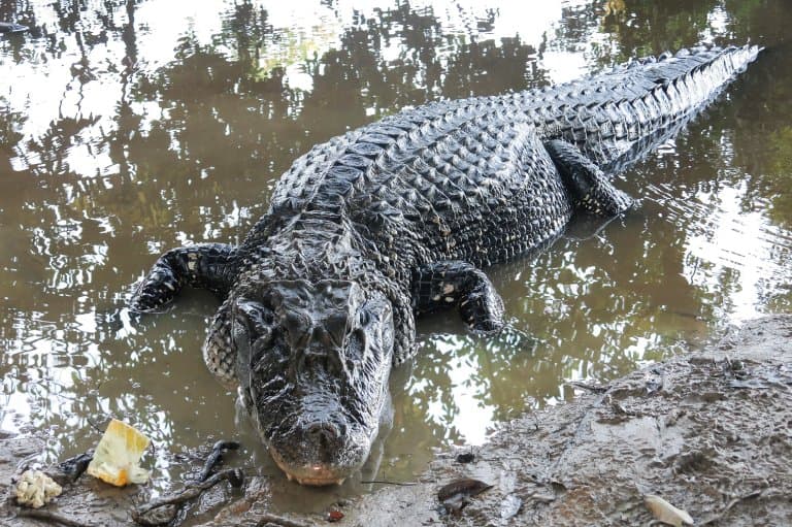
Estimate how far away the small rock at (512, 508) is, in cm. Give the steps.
Opposite edges: (511, 494), (511, 518)
Real size ≈ 8.2 cm
Size in pixels = 518 - 494 = 24 px
Focal length ≈ 780 px
Depth = focal length * real size / size in pixels = 780 * 8.2 / 24 = 266.5 cm
